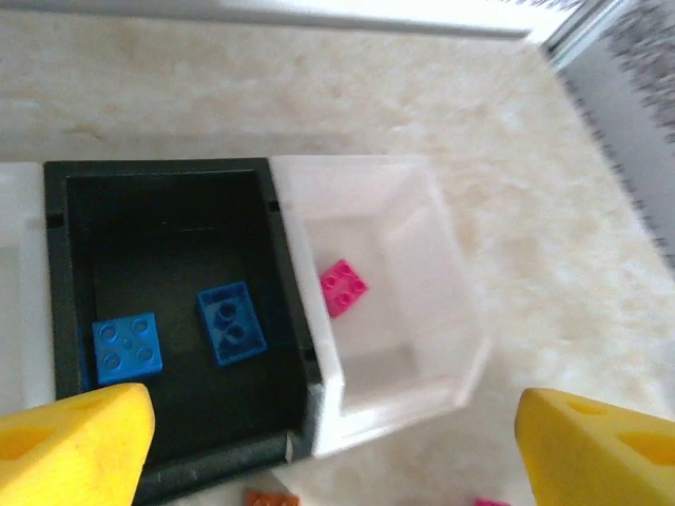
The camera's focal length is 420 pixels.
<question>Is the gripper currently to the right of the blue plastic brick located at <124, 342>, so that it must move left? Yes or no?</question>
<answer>yes</answer>
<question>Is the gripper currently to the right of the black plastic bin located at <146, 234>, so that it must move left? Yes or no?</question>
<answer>yes</answer>
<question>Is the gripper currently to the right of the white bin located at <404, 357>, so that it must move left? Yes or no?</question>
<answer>no</answer>
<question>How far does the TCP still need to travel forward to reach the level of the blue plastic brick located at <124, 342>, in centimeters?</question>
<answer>Depth-wise, along the approach, the blue plastic brick located at <124, 342> lies in front of the fingers by 11.1 centimeters.</answer>
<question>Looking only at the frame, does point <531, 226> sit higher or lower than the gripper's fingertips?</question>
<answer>Point <531, 226> is higher in the frame.</answer>
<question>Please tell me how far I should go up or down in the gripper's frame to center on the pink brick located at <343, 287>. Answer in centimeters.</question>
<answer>In gripper coordinates, the vertical correction needed to align with the pink brick located at <343, 287> is 8.3 centimeters down.</answer>
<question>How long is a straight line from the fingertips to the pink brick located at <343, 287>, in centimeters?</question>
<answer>From the end effector fingertips to the pink brick located at <343, 287> it is 21.3 centimeters.</answer>
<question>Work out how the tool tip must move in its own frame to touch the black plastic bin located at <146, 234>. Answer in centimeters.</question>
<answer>The TCP reaches the black plastic bin located at <146, 234> after a tool-frame translation of 13.1 centimeters left, 4.1 centimeters down and 19.6 centimeters forward.</answer>
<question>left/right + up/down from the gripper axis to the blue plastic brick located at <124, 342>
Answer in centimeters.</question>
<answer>To center the blue plastic brick located at <124, 342> on the tool axis, the gripper moves 11.3 centimeters left and 6.8 centimeters down.</answer>
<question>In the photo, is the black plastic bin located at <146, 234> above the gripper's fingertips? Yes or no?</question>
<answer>Yes.</answer>
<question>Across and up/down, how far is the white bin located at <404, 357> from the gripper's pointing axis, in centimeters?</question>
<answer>Aligning the claw with the white bin located at <404, 357> in the gripper's frame takes 5.6 centimeters right and 14.4 centimeters down.</answer>
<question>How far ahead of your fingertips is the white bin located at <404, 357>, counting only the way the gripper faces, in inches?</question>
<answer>In the pointing direction, the distance still to close between the jaws and the white bin located at <404, 357> is 7.5 inches.</answer>
